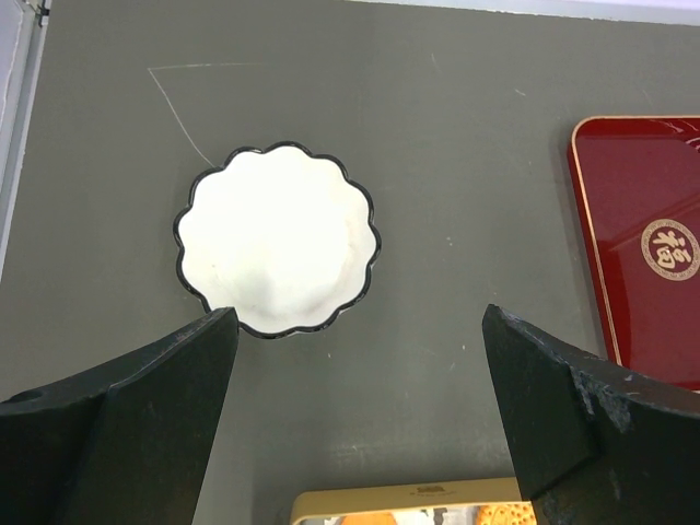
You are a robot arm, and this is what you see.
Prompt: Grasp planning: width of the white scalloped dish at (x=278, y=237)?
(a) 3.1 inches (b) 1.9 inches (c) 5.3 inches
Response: c

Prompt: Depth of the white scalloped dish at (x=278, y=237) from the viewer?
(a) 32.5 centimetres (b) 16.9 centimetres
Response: a

